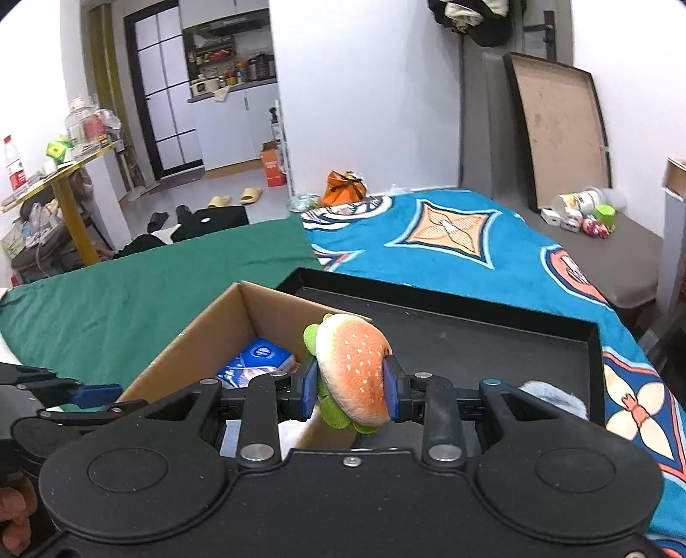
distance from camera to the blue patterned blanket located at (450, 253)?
50.3 cm
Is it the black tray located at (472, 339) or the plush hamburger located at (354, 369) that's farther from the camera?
The black tray
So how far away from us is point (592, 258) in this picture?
50.1 cm
